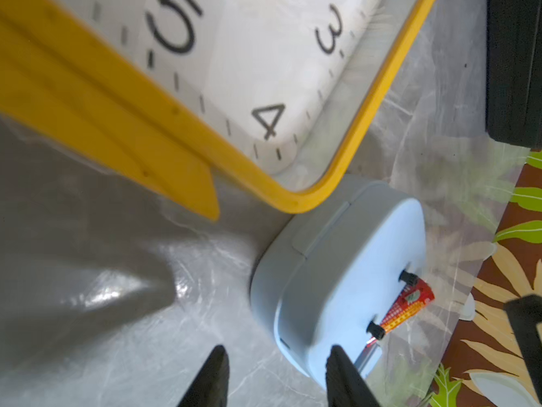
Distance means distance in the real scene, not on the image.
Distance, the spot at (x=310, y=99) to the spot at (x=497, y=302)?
65.6 cm
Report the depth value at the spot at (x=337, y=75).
8.3 cm
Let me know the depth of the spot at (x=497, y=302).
52.4 cm
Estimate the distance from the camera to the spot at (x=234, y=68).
6.2 cm
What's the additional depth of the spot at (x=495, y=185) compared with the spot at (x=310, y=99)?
30.8 cm
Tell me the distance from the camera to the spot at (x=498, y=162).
35.6 cm
